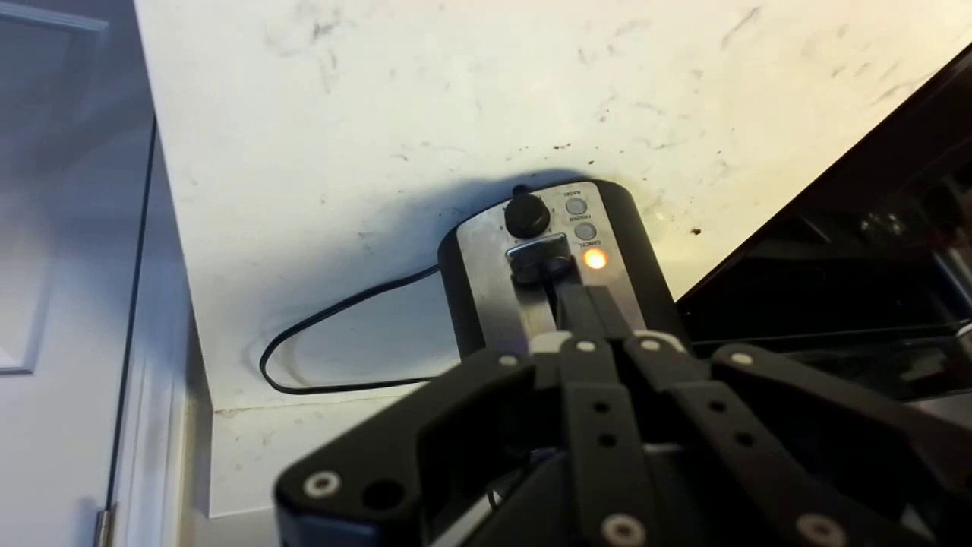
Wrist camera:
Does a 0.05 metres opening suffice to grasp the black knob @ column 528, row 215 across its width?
Yes.
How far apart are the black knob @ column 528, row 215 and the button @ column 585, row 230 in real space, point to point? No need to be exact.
Roughly 0.04 metres.
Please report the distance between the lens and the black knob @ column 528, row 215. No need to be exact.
Roughly 0.33 metres.
